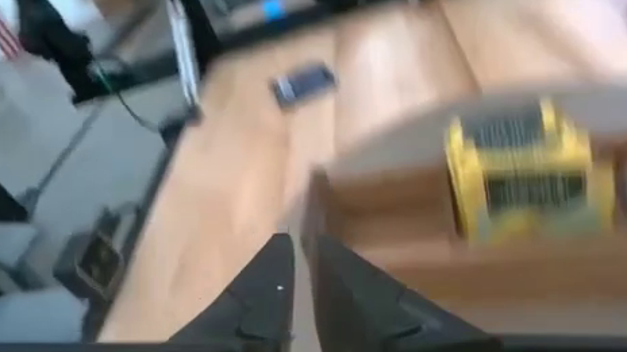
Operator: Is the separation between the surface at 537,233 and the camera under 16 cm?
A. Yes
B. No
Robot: B.
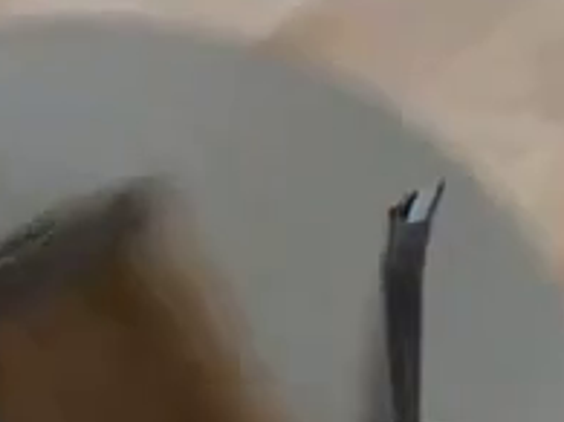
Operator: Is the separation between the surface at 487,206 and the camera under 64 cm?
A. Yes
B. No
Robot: A.
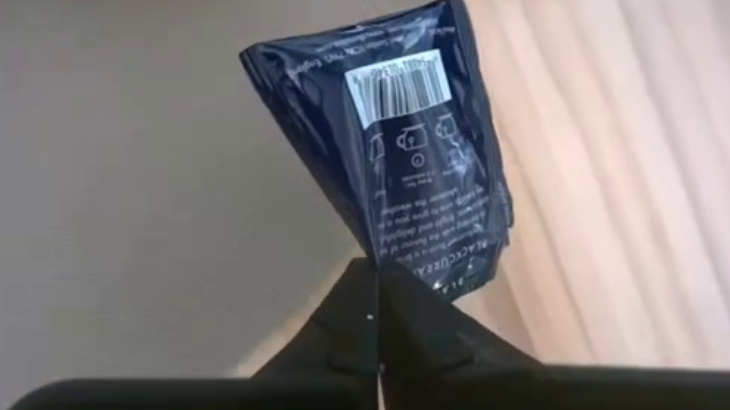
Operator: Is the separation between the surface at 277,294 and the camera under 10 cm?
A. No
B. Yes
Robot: A.
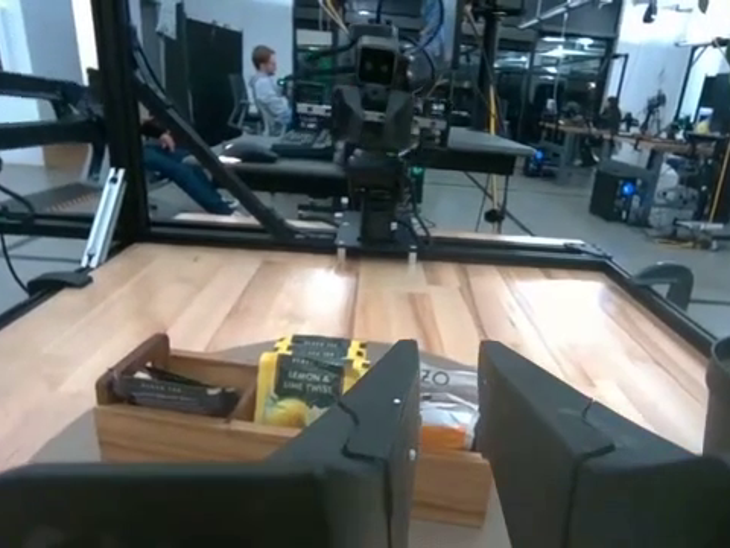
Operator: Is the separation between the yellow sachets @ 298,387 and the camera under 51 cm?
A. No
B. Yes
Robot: B.
